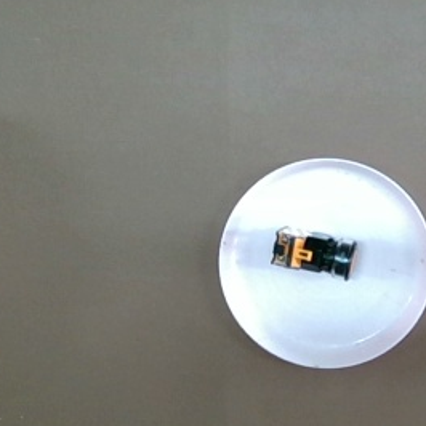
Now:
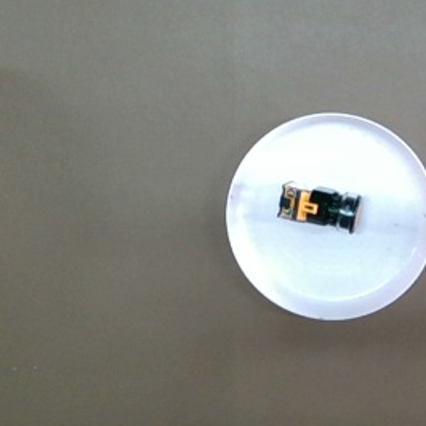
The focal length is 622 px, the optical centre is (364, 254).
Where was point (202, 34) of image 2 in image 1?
[195, 79]
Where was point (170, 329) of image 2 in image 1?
[161, 377]
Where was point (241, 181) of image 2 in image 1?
[234, 227]
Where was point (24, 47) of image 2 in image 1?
[15, 92]
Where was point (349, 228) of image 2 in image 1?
[345, 274]
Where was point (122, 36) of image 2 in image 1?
[114, 81]
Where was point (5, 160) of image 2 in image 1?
out of view
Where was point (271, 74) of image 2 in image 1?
[265, 119]
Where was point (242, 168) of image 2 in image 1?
[235, 214]
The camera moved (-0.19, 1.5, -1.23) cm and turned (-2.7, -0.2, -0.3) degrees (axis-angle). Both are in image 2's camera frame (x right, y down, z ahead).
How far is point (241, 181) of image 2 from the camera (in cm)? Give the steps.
In image 1: (234, 227)
Lens distortion: small
Without the rotation = (234, 227) rotated by (2.7, 0.2, 0.3) degrees = (236, 197)
Shift in y = 197 - 181 = 16 px
Pixels from centre = 197 - 254 = -57 px
Depth = (focal length × move down - pixels from centre × move ahead) / shift = (622 × 1.5 - (-57) × (-1.23)) / 16 = (933 - 70.11) / 16 = 862.89 / 16 = 53.9 cm
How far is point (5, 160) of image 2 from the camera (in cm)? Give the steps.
In image 1: out of view, so can't triangulate
Estimated depth ≈ 54.9 cm
